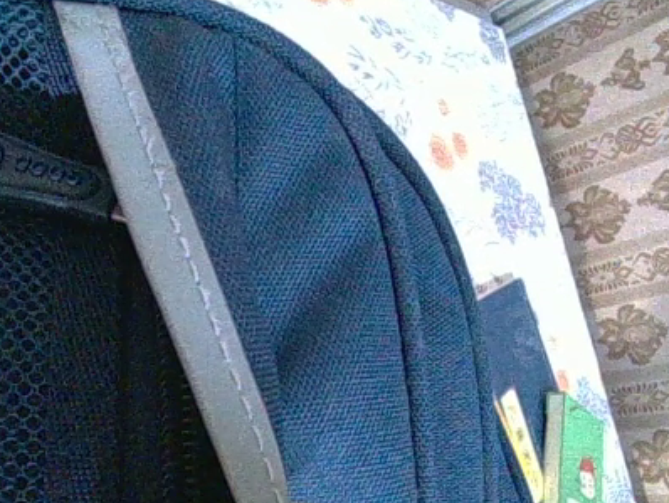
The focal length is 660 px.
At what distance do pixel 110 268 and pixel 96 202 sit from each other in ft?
0.035

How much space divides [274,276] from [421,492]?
4.8cm

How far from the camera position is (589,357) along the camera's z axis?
716 mm

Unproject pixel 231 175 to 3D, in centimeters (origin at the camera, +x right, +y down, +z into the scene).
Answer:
(-1.6, -1.2, 10.3)

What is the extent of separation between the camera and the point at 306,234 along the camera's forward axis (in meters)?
0.121

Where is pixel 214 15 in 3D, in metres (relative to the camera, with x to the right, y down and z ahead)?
(-0.021, -0.040, 0.113)

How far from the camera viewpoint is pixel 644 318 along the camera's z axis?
756mm

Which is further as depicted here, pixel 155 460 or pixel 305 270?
pixel 305 270

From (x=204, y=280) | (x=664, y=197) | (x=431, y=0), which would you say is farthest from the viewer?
(x=664, y=197)

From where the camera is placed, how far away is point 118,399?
9.9 centimetres

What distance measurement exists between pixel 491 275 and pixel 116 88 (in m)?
0.547

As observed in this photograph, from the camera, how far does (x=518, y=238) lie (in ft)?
2.198

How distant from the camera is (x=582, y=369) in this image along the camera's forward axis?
69.4 cm

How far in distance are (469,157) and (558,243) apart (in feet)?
0.563

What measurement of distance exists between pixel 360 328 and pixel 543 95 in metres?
0.776

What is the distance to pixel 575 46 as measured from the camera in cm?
80.8

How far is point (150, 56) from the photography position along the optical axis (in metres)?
0.099

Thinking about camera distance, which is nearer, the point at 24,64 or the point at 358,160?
the point at 24,64

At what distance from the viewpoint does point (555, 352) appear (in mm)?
658

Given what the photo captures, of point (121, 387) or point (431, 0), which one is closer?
point (121, 387)

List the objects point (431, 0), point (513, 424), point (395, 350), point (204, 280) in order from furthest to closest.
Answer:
point (431, 0)
point (513, 424)
point (395, 350)
point (204, 280)

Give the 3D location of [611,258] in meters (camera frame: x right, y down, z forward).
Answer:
(0.312, 0.009, 0.781)
